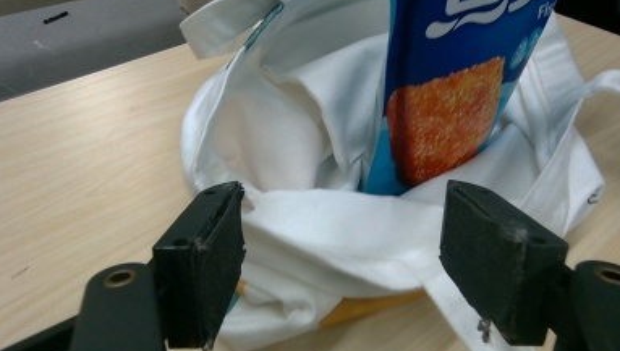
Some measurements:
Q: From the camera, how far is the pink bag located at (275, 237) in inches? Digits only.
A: not in the image
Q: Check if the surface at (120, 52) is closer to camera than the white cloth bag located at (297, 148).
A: no
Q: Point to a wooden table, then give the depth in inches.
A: (78, 148), 11.4 inches
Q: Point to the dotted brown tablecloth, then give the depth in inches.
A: not found
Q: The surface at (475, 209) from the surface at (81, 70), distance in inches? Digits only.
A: 77.7
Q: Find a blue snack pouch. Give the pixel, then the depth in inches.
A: (450, 75), 6.5 inches
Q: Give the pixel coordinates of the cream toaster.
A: no cream toaster in this image
